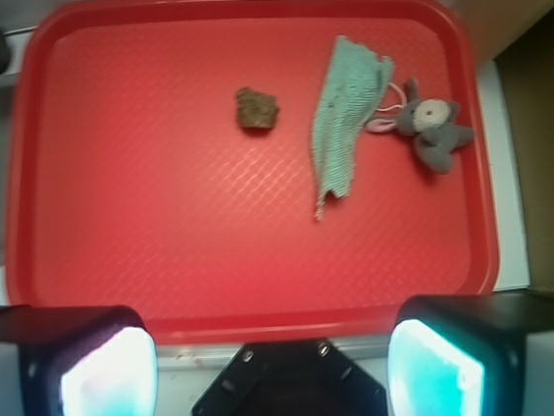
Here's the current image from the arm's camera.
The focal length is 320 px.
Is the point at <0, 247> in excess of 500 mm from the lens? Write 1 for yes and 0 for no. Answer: 0
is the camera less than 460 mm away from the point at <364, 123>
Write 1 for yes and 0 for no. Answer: 1
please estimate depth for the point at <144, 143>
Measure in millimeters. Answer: approx. 268 mm
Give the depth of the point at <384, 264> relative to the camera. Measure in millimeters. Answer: approx. 271 mm
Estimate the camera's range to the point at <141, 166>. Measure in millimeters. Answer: approx. 266 mm
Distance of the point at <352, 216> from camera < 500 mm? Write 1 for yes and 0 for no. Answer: 1
